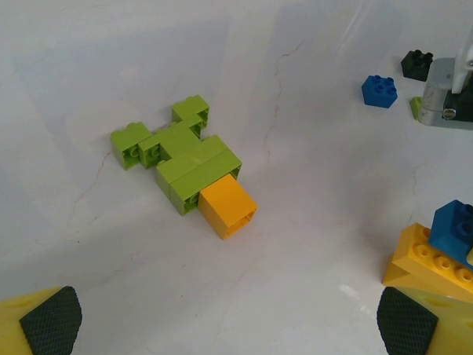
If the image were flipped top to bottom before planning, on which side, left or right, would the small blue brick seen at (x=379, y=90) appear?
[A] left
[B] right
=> [B]
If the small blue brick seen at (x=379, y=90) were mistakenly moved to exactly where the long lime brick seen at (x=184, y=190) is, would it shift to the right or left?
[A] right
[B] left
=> [B]
